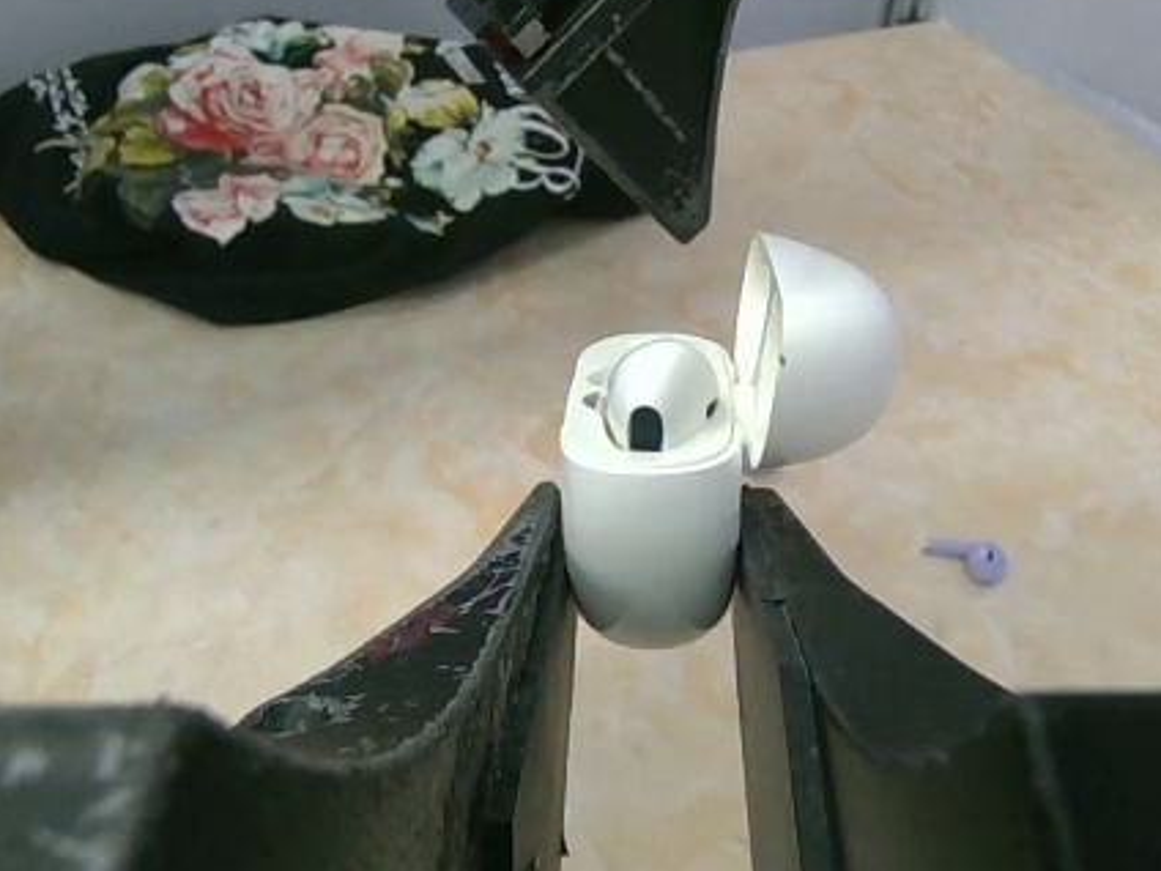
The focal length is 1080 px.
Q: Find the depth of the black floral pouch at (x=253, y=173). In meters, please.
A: Approx. 0.54m
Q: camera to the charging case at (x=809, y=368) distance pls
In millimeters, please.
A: Approx. 123mm
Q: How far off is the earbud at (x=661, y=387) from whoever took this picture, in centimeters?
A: Approx. 12cm
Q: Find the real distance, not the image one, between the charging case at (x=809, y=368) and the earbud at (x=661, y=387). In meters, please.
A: Approx. 0.02m
